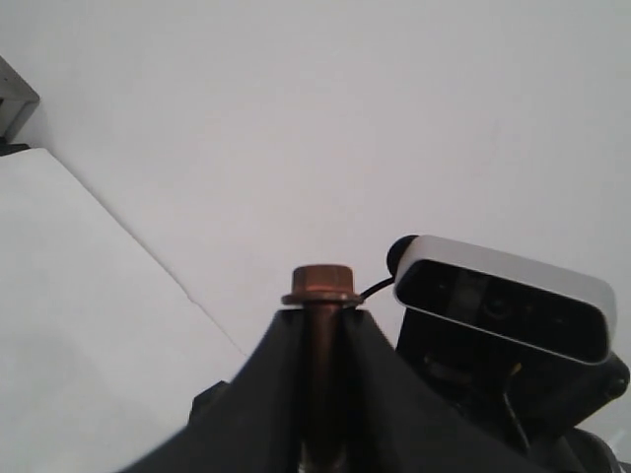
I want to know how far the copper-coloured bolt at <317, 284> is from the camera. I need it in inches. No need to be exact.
4
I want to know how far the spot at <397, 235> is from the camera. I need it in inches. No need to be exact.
24
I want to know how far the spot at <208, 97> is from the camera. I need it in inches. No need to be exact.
25
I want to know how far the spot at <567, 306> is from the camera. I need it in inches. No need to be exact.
5
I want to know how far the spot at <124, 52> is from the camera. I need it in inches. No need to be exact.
25
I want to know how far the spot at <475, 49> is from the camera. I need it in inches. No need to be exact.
21
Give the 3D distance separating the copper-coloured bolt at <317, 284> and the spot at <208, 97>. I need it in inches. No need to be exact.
22
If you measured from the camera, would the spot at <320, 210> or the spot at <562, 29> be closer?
spot at <562, 29>
